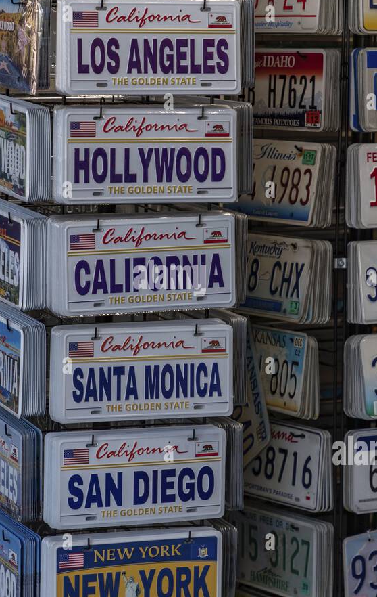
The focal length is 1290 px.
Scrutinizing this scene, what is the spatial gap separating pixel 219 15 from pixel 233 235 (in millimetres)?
473

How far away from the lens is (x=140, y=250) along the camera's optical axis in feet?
8.99

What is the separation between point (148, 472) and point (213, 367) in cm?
27

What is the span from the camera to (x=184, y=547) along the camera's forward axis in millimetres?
2847

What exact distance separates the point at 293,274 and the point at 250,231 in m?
0.24

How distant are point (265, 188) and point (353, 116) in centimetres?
32

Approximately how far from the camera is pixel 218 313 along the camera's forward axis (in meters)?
3.06

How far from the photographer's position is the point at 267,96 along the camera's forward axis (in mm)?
3497

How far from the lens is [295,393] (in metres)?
3.44

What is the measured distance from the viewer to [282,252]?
11.3 ft

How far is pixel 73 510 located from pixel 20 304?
0.46 metres

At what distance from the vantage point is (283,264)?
11.3 feet

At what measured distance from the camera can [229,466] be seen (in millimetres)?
2938

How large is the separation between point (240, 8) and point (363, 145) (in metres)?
0.64

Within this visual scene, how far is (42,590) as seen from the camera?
2.80m

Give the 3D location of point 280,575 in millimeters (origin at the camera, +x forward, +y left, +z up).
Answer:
(3509, -251, -752)

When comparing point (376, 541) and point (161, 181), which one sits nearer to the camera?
point (161, 181)

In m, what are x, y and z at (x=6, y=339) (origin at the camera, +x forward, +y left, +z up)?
(2.86, 0.40, -0.09)

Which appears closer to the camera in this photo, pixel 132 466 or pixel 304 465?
pixel 132 466

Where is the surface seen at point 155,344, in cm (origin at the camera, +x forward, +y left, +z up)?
(278, 7, -10)

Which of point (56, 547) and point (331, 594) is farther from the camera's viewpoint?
point (331, 594)
